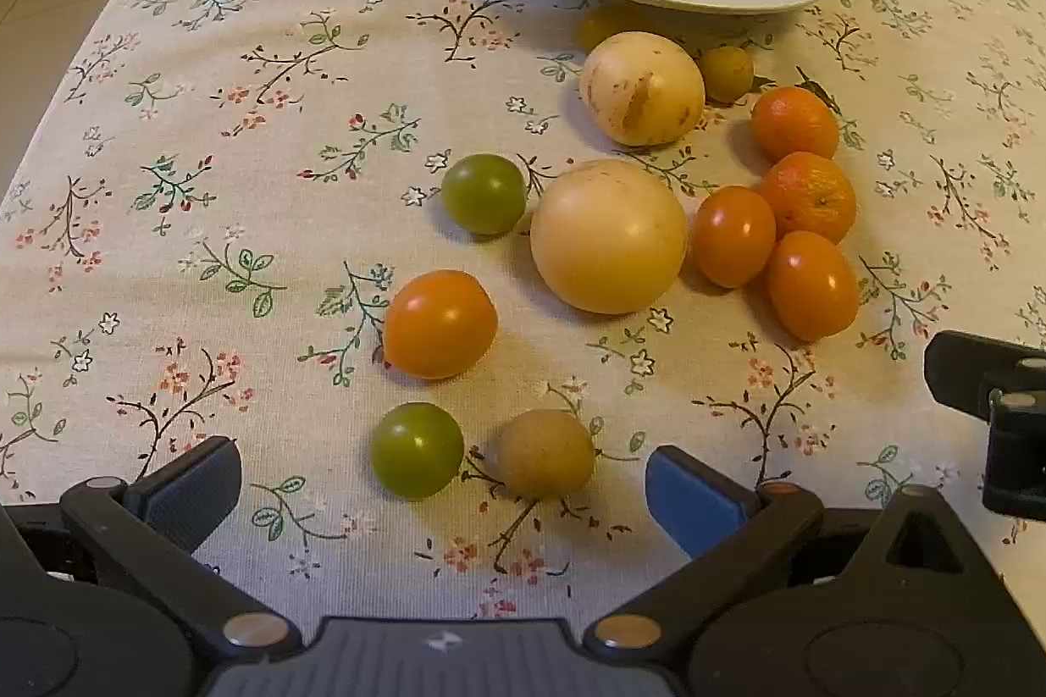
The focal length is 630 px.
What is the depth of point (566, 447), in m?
0.168
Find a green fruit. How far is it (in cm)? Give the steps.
Position in the image: (417, 439)
Endpoints: (375, 474), (458, 424)
Size in pixels = √((458 - 375)² + (474 - 424)²) = 97 px
Actual size ≈ 2.7 cm
Depth = focal length × actual size / size in pixels = 630 × 2.7 / 97 = 17.5 cm
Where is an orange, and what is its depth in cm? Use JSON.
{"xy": [808, 190], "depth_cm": 19.7}
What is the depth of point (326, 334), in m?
0.210
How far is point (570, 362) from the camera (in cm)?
20.1
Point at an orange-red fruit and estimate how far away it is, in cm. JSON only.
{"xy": [733, 236], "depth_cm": 19.5}
